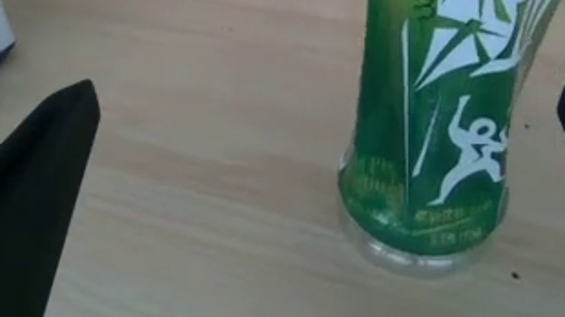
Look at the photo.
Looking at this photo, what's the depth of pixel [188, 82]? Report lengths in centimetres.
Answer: 35.9
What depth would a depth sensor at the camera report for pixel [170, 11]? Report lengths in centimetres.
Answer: 42.0
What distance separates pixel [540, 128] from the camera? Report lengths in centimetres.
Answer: 32.4
